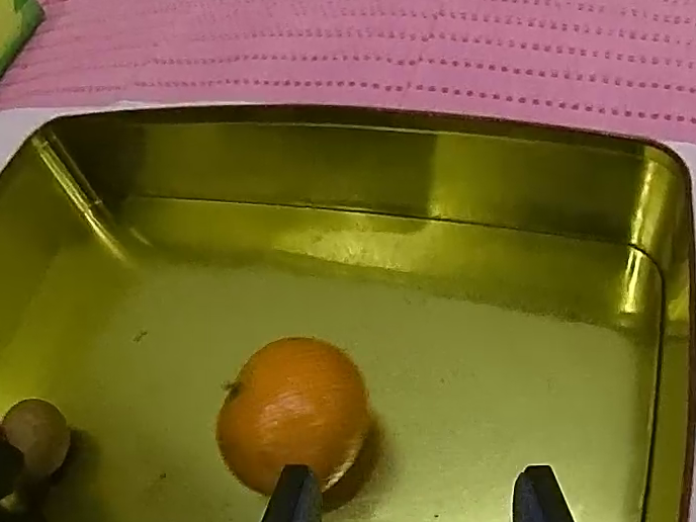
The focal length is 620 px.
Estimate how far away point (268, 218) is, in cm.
22.4
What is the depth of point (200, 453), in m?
0.18
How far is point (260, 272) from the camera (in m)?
0.21
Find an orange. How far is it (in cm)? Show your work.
Location: (293, 413)
Endpoints: (251, 489), (341, 349)
Apparent span = sqrt((341 - 251)**2 + (489 - 349)**2) = 166 px
Actual span ~ 4.1 cm
Distance from the camera = focal length * actual span / apparent span = 620 * 4.1 / 166 = 15.3 cm
